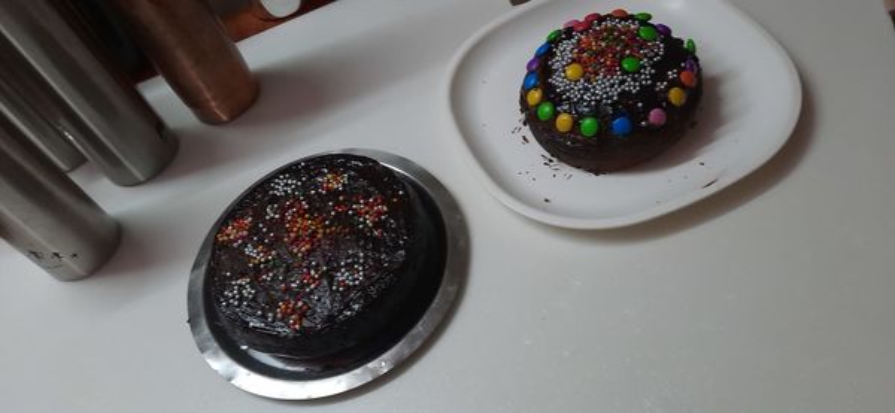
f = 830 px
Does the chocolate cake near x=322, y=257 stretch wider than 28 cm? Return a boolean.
false
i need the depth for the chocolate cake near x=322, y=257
60.7 cm
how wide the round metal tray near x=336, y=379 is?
21.0 cm
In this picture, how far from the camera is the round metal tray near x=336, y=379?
59.5 cm
